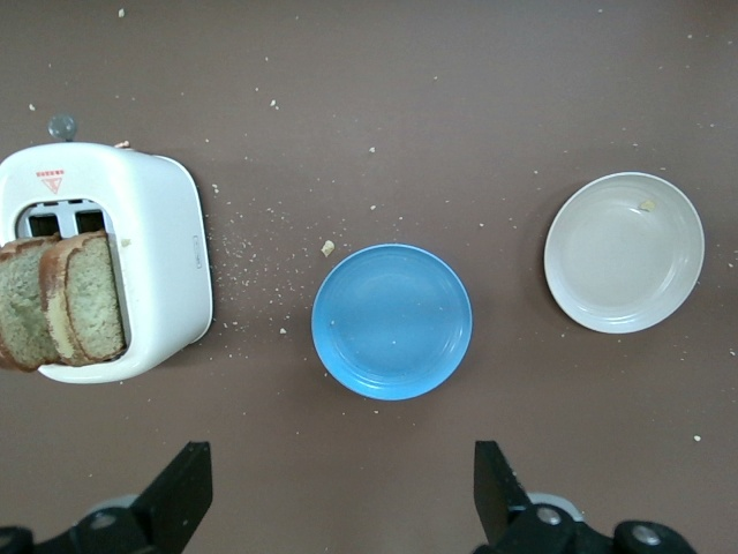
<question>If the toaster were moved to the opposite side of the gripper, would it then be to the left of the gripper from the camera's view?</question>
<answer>No</answer>
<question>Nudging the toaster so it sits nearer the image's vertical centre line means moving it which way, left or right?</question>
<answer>Right</answer>
